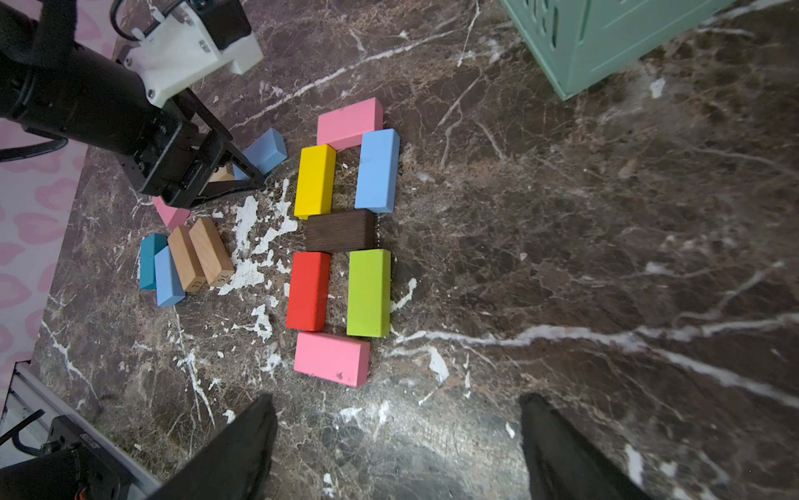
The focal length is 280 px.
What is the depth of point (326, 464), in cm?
21.9
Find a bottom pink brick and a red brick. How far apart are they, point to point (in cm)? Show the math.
Bottom pink brick: at (331, 357), depth ≈ 21.4 cm
Red brick: at (308, 290), depth ≈ 23.3 cm
Difference in the image plane ≈ 5.1 cm
Depth difference = 23.3 - 21.4 = 1.9 cm
Straight-line distance = √(difference in the image plane² + depth difference²) = √(5.1² + 1.9²) = 5.4 cm
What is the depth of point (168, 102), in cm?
20.3
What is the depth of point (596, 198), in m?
0.170
